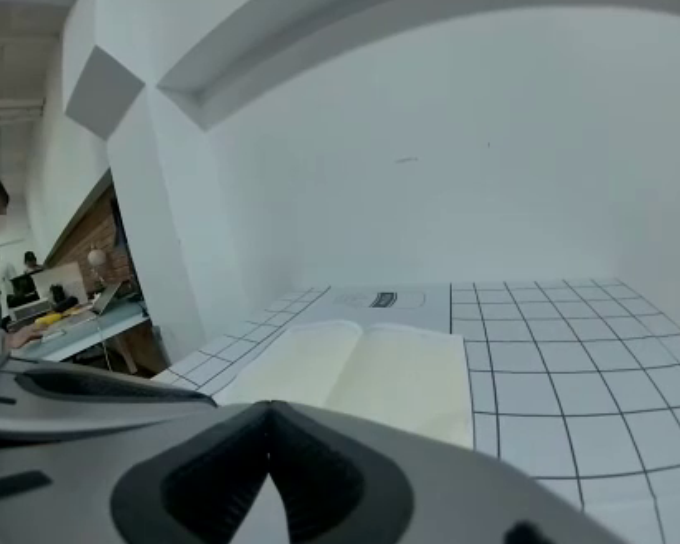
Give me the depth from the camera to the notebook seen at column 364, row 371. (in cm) Close to 29.5 centimetres.
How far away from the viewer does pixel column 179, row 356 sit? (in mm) The depth is 795 millimetres.
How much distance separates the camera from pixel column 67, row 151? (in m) The camera is 0.985 metres from pixel column 67, row 151.
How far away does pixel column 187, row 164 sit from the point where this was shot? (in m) Somewhere near 0.640 metres.
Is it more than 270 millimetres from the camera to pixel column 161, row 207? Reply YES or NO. YES
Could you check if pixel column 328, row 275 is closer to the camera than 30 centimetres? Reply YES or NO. NO
